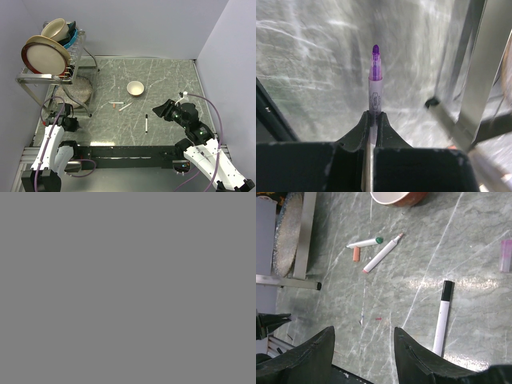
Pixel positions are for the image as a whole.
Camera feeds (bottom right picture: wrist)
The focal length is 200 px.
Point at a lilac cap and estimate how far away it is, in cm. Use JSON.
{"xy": [507, 255], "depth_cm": 24.9}
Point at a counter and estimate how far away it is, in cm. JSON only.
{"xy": [407, 278], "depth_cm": 35.3}
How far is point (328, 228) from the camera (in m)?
0.542
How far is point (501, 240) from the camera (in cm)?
25.4
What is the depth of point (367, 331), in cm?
41.7
